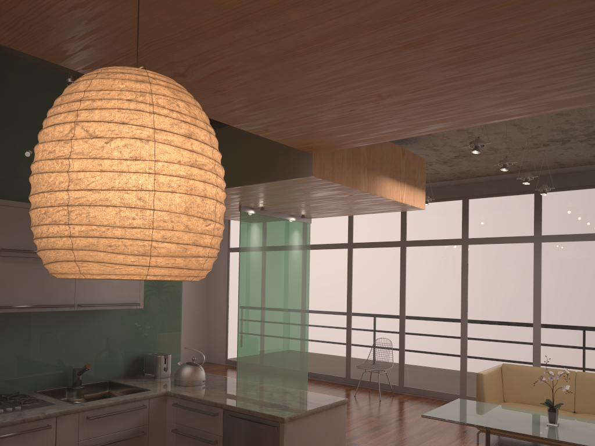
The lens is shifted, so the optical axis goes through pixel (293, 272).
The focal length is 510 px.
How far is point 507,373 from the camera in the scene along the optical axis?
616 centimetres

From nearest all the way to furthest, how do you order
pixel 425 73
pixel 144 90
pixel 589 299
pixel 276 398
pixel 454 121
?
1. pixel 144 90
2. pixel 425 73
3. pixel 454 121
4. pixel 276 398
5. pixel 589 299

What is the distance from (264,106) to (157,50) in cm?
83

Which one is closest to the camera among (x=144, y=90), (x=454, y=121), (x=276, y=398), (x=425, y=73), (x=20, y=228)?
(x=144, y=90)

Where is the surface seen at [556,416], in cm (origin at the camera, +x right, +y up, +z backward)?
(228, -125, -446)

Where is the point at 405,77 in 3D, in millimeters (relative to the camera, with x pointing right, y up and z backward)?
(554, 969, -2545)

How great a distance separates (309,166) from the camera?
4110 mm

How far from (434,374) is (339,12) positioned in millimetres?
6895

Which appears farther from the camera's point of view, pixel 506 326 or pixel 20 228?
pixel 506 326

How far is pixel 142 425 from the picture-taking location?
3.85 metres

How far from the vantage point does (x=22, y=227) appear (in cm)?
348

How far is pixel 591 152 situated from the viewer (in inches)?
242

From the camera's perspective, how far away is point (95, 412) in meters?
3.56

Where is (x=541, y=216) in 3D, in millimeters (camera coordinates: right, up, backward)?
(3432, 775, -7111)

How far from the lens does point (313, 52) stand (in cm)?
229

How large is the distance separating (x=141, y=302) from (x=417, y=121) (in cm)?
256

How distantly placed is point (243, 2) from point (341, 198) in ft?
10.9

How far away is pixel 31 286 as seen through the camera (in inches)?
139

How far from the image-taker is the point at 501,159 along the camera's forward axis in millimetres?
6559

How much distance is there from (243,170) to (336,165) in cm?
83

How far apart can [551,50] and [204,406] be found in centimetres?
305

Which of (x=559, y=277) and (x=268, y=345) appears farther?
(x=559, y=277)

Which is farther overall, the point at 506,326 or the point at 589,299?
the point at 506,326
